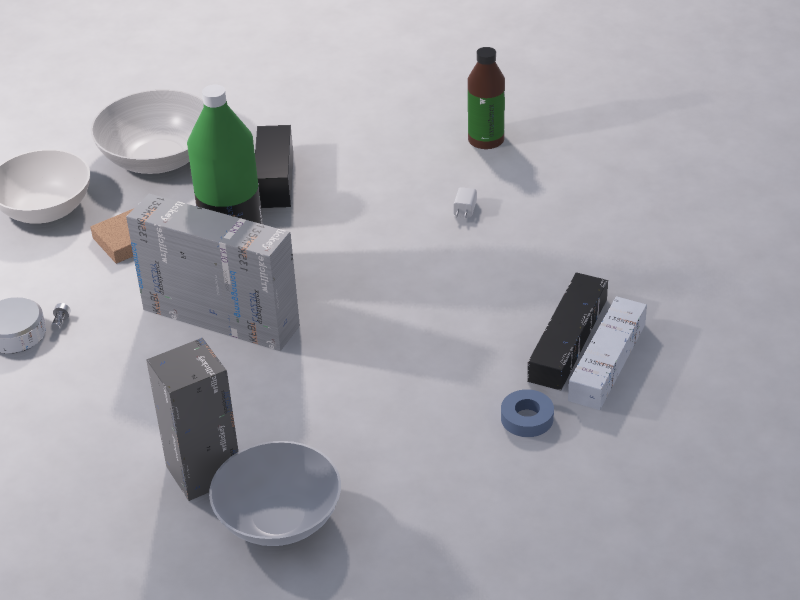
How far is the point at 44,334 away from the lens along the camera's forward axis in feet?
7.136

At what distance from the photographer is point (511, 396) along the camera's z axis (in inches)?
79.97

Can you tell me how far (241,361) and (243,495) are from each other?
25.3cm

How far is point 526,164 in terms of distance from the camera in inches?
96.26

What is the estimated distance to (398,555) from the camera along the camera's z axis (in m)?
1.862

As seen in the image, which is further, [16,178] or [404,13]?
[404,13]

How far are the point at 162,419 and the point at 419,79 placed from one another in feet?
3.114

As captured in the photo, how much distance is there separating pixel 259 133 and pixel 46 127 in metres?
0.381

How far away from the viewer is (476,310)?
2.189 m

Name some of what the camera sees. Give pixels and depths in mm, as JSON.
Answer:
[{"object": "block", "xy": [274, 165], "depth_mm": 2371}, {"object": "box", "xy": [607, 353], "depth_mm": 2060}]

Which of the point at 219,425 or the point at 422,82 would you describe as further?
the point at 422,82

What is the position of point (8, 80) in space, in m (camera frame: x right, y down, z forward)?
(-0.662, -0.371, 2.678)

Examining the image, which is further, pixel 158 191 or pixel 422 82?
pixel 422 82

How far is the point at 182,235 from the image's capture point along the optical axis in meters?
2.080

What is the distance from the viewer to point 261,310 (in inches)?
82.80

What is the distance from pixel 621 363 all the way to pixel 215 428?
549mm

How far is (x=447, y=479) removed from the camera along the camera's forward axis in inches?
76.83

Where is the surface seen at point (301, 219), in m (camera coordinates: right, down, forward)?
(-0.147, -0.120, 2.359)
